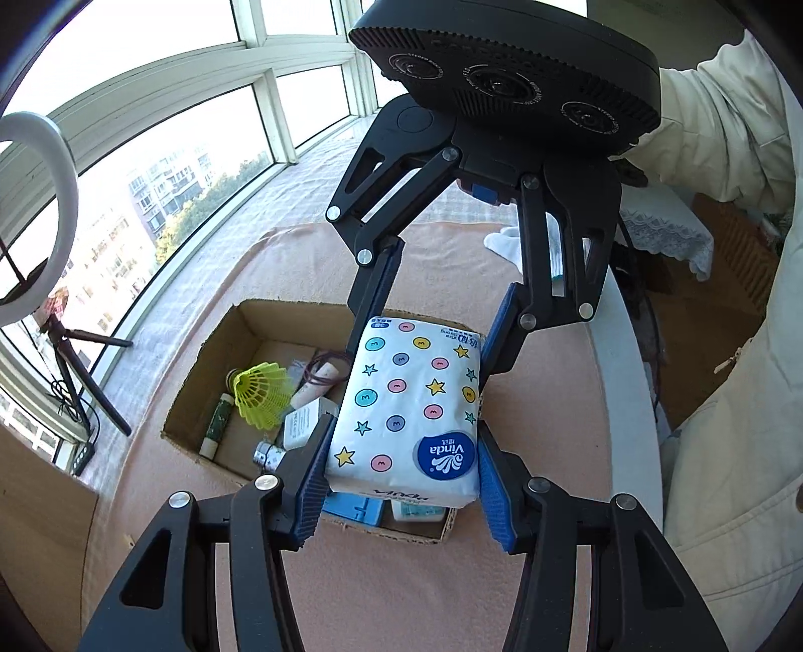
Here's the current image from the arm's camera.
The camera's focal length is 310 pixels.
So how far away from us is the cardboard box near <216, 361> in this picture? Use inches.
approximately 11.0 inches
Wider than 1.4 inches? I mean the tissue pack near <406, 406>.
yes
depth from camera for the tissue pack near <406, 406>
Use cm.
approximately 11.2 centimeters
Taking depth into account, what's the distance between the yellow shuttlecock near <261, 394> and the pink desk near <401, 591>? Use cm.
approximately 20.4 centimeters
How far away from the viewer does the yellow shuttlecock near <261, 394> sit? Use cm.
approximately 25.6 centimeters
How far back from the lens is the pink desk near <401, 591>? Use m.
approximately 0.175 meters
